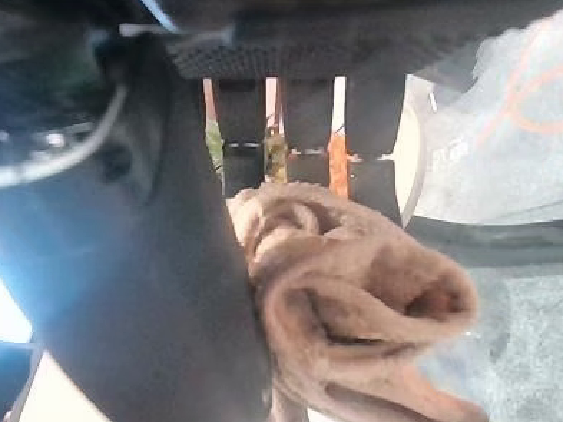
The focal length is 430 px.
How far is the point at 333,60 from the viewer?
0.07 metres

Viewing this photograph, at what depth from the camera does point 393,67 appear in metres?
0.07

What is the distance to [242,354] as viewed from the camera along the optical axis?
3.43 inches

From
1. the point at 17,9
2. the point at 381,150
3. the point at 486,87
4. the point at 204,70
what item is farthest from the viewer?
the point at 486,87

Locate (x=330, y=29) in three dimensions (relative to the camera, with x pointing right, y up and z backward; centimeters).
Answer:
(0.7, 2.5, -5.8)

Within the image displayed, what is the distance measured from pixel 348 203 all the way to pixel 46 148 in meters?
0.07

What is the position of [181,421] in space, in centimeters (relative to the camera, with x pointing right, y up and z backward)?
(-2.0, -4.1, -8.5)

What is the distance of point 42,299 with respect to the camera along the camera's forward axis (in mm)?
64

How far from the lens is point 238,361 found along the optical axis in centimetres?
8.7

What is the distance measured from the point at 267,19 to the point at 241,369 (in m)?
0.07

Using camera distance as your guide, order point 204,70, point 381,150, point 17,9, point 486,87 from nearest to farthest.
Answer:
point 17,9
point 204,70
point 381,150
point 486,87

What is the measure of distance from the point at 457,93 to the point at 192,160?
1.333ft

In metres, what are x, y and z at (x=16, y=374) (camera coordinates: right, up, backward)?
(-0.103, -0.064, -0.168)

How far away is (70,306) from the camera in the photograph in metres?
0.07

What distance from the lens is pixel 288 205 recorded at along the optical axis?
10.4 cm

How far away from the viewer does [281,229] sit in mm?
97

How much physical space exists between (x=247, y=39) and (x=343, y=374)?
68 mm

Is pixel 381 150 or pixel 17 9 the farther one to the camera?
pixel 381 150

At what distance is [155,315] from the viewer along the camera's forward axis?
0.07 meters

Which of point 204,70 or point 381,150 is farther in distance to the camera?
point 381,150

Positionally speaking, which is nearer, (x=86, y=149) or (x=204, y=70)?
(x=86, y=149)

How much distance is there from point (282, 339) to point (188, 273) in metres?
0.03
